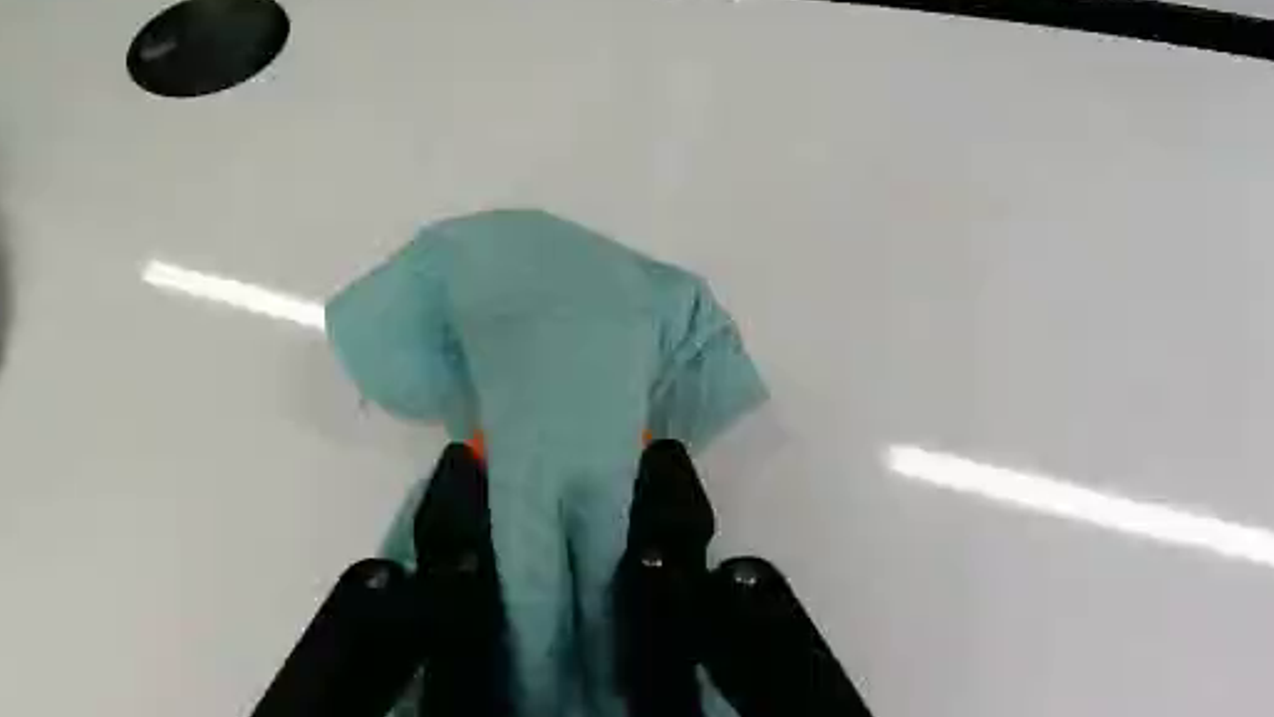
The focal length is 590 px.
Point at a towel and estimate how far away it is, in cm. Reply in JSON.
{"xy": [558, 326], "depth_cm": 15.4}
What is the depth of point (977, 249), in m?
0.237
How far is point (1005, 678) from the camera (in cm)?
16.8
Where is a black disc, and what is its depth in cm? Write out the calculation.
Pixel: (209, 43)
Opposite edges: (126, 70), (289, 16)
Apparent size = sqrt((289 - 126)**2 + (70 - 16)**2) = 172 px
True size ~ 8.9 cm
Distance = focal length * true size / apparent size = 590 * 8.9 / 172 = 30.5 cm
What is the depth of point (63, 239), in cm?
25.9
